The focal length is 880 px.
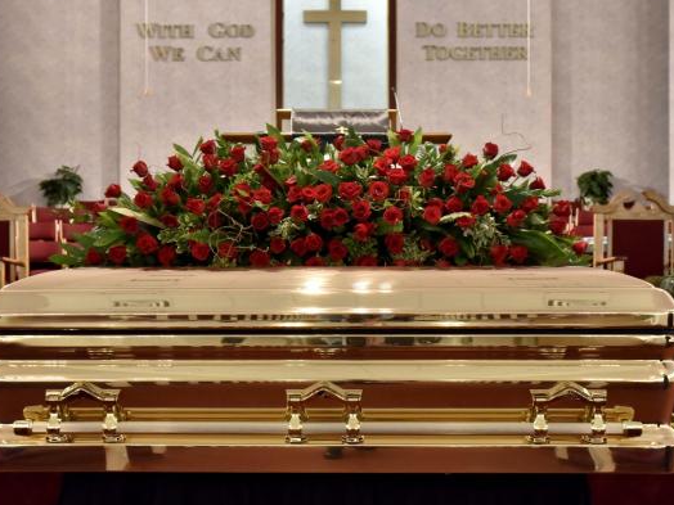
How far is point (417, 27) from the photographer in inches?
435

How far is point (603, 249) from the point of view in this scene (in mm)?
6648

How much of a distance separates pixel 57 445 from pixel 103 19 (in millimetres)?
10140

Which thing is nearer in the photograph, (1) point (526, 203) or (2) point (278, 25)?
(1) point (526, 203)

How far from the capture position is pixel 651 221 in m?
6.68

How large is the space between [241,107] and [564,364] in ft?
31.0

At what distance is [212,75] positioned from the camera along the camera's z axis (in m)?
11.0

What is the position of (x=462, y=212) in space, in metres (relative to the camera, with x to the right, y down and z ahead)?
(0.33, -0.10, 2.32)

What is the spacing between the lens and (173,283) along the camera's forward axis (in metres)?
1.99

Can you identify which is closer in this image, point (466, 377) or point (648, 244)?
point (466, 377)

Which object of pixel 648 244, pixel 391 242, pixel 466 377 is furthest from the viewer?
pixel 648 244

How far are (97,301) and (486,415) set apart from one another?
35.2 inches

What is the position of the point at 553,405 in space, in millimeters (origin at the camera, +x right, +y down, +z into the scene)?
(471, 333, 1893)

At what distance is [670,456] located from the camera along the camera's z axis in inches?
74.0

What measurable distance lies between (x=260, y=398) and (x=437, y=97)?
945 centimetres

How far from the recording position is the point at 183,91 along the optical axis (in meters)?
10.9

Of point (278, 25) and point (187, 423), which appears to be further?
point (278, 25)

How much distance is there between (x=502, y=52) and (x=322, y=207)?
9.21m

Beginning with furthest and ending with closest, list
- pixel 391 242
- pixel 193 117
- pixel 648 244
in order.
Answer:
pixel 193 117 → pixel 648 244 → pixel 391 242

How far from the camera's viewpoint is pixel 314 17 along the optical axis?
36.1ft

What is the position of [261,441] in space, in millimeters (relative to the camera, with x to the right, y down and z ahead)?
(-164, 412, 1889)

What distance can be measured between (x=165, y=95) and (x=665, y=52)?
6.29 m

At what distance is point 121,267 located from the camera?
7.66 ft
